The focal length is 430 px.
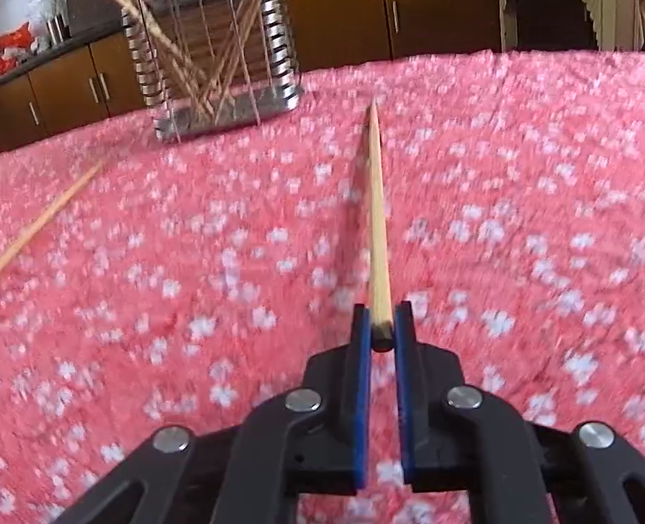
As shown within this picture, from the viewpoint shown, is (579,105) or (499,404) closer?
(499,404)

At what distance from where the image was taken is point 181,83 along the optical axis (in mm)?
331

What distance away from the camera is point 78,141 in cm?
44.8

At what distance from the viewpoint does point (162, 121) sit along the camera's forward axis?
350 millimetres

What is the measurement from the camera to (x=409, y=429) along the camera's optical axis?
2.99 inches

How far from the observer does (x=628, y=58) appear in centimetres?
37.2

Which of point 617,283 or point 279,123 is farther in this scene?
point 279,123

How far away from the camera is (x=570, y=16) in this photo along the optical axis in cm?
114.4

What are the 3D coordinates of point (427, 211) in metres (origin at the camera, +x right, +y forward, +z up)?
(0.051, 0.200, 0.024)

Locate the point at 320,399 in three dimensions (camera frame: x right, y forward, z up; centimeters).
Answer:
(-0.1, 8.3, -2.8)

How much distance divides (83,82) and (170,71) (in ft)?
4.774

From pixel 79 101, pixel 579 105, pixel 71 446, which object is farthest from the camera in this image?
pixel 79 101

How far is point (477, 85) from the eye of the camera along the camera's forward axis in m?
0.338

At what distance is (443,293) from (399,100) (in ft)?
0.752

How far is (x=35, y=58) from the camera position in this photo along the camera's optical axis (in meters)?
1.357

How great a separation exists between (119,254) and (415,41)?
1.375 metres

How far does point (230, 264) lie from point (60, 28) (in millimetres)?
2299

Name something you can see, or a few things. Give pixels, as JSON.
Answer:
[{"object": "metal wire utensil holder", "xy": [214, 65]}]
